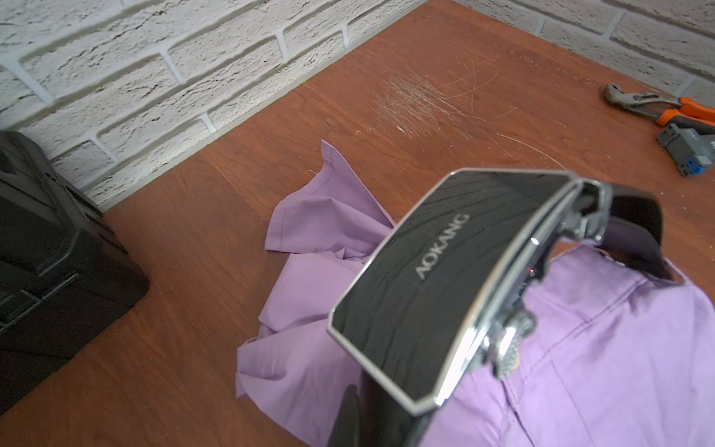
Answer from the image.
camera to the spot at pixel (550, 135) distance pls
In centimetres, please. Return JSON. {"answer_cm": 42.5}
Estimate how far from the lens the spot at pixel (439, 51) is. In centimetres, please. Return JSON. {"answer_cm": 54.9}
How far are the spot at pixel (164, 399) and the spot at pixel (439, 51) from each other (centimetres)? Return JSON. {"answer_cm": 64.5}
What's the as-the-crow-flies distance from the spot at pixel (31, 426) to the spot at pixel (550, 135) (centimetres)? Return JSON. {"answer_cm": 70.8}
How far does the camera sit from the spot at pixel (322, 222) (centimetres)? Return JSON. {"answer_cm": 35.5}
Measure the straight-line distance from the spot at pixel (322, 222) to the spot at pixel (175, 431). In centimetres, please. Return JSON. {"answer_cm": 24.4}
